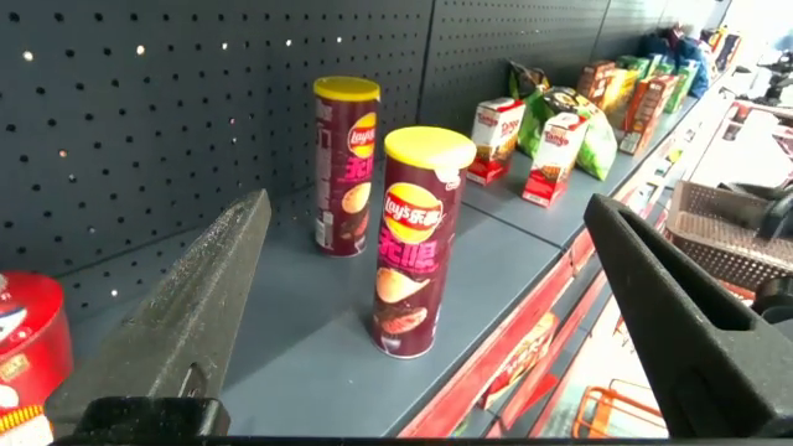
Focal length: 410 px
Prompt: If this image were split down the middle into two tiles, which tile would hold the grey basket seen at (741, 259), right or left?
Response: Right.

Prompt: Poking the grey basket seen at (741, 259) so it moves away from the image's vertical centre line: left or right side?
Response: Left.

